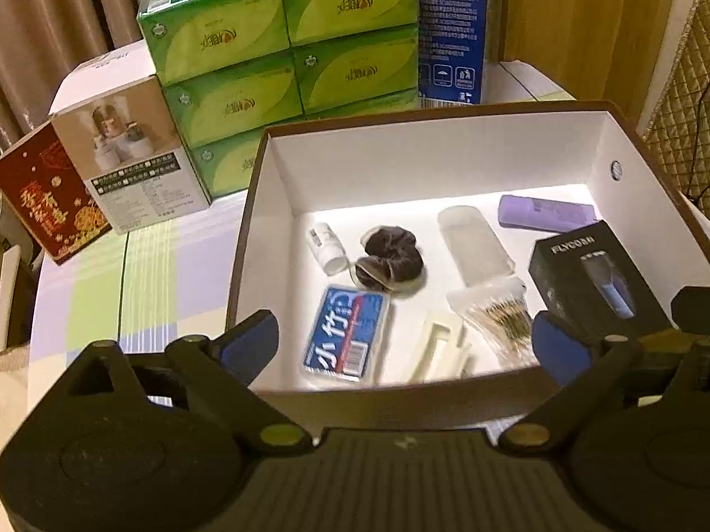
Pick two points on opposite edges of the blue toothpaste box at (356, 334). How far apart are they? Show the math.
True size ≈ 5.3 cm
Opposite edges: (314, 325), (380, 340)
Size in the image = √((380 - 314)² + (340 - 325)²) = 68 px
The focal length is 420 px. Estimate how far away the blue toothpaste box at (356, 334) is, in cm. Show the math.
Distance = focal length × true size / size in the image = 420 × 5.3 / 68 = 32.7 cm
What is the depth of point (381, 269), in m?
0.344
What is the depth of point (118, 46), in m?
0.968
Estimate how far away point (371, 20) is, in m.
0.375
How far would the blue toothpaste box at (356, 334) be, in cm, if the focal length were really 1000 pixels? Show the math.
Distance = focal length × true size / size in the image = 1000 × 5.3 / 68 = 77.9 cm
